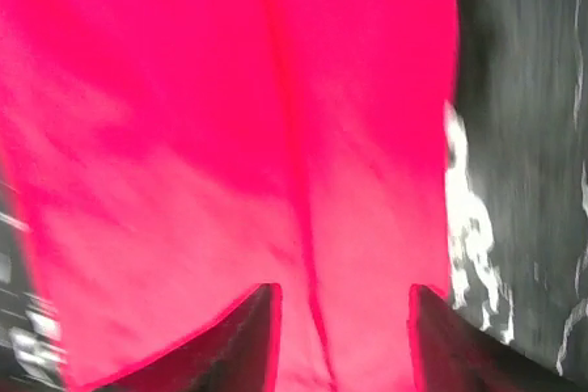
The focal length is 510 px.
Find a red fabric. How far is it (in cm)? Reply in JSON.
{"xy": [210, 93], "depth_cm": 19.8}
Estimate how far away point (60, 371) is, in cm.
28.3
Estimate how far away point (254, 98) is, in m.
0.197
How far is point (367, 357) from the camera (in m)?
0.246
